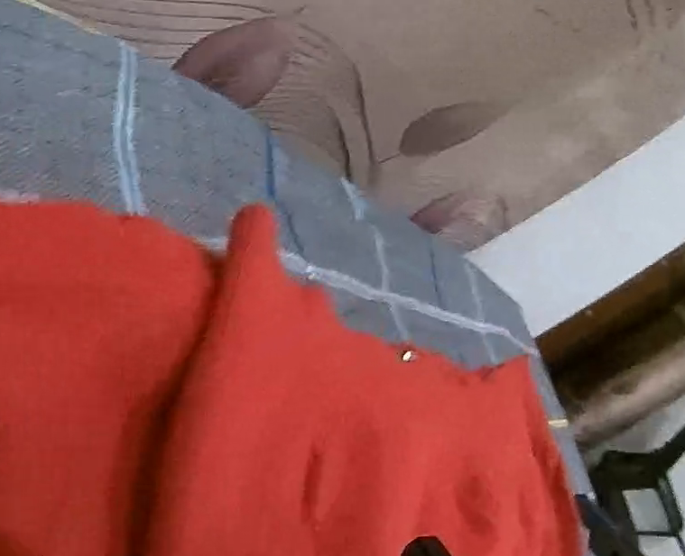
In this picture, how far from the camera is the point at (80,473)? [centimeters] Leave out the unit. 9.7
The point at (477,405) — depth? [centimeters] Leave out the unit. 28.6
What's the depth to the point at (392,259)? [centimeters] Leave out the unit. 40.4
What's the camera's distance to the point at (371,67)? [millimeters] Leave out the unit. 324
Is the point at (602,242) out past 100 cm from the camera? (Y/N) N
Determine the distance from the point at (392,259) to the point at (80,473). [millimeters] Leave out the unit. 323
